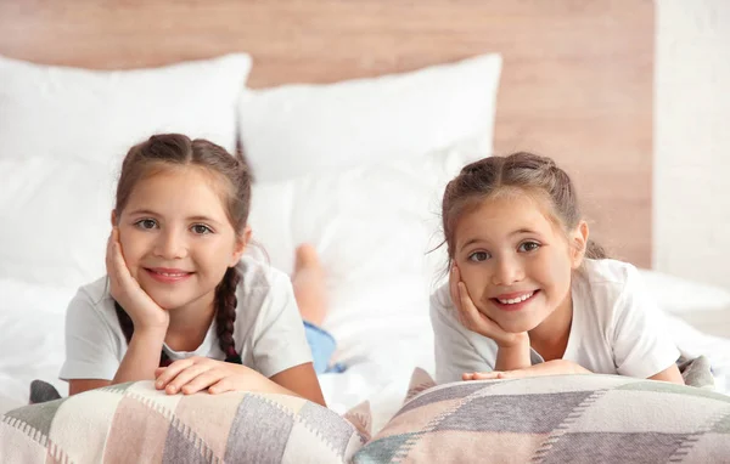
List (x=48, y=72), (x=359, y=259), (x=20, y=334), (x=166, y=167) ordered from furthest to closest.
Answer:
(x=48, y=72), (x=359, y=259), (x=20, y=334), (x=166, y=167)

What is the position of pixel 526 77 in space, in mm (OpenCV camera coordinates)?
(479, -461, 2789)

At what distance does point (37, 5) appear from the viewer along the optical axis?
2.72 m

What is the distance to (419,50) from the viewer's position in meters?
2.76

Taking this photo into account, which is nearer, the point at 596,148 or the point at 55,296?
the point at 55,296

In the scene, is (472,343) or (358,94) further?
(358,94)

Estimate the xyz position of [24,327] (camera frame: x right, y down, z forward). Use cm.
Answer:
(-67, 19, 186)

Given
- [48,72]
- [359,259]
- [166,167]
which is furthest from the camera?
[48,72]

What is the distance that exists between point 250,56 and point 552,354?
158cm

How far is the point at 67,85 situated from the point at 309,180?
2.42 ft

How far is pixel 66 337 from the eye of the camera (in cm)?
152

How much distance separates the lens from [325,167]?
8.30ft

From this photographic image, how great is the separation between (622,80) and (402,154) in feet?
2.48

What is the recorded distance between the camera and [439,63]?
9.07 feet

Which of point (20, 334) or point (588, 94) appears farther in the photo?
point (588, 94)

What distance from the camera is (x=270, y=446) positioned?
98 cm

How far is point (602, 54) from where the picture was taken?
2.78 metres

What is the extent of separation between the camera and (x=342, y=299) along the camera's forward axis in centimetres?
212

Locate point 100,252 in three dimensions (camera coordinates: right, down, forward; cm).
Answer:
(-62, 5, 221)

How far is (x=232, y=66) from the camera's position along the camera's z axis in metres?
2.67

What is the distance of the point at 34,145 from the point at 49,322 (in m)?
0.74

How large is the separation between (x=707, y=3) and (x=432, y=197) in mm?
1232

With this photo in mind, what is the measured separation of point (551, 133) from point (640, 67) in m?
0.33
